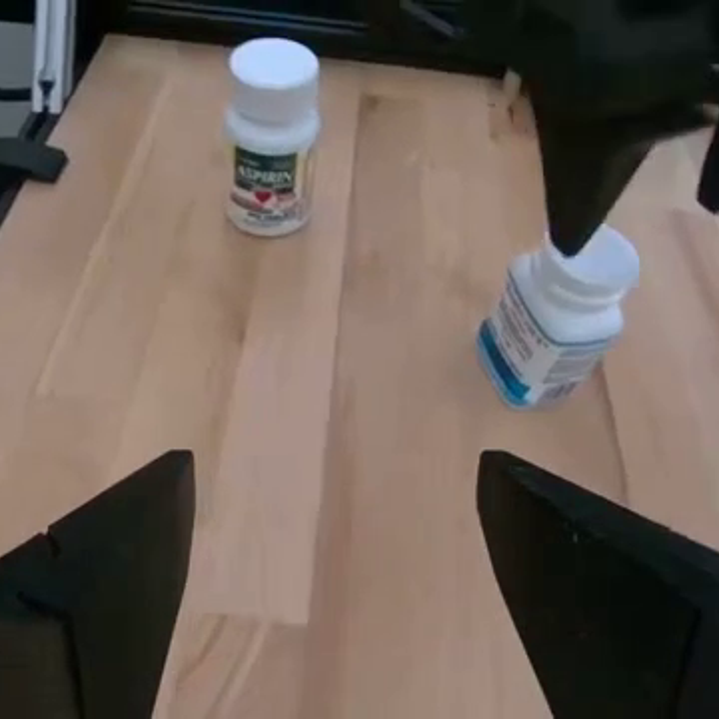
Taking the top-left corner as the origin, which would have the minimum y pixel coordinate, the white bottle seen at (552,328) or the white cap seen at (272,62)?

The white cap.

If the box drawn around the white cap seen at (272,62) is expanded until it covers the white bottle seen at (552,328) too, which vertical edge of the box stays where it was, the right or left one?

Left.

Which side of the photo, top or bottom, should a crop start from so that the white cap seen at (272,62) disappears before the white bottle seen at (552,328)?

Top.

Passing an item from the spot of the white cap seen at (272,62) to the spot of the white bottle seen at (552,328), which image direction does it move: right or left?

Right.

